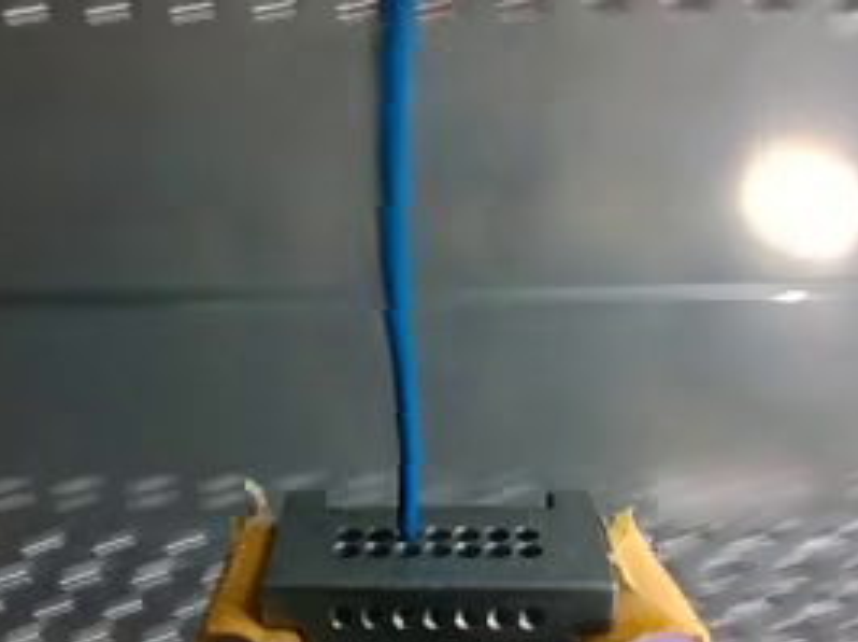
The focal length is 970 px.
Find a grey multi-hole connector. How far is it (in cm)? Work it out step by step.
Pixel: (501, 588)
Endpoints: (269, 571), (611, 576)
Size in the image = sqrt((611 - 269)^2 + (576 - 571)^2) = 342 px
Actual size ≈ 4.0 cm
Distance = focal length * actual size / size in the image = 970 * 4.0 / 342 = 11.3 cm
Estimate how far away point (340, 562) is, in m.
0.116
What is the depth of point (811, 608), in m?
0.278
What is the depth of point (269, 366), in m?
0.259
